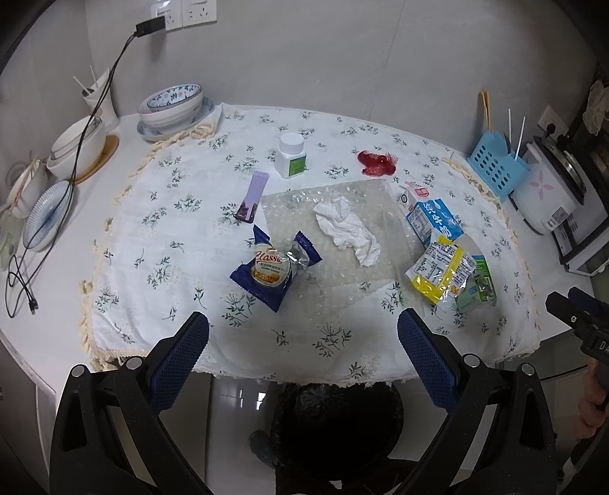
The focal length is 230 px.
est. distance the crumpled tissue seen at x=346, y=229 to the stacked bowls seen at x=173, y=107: 39.9cm
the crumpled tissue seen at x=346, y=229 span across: 4.6cm
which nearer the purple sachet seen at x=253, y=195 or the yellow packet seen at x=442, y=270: The yellow packet
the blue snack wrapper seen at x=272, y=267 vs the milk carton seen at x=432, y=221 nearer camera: The blue snack wrapper
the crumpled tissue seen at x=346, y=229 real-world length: 10.3cm
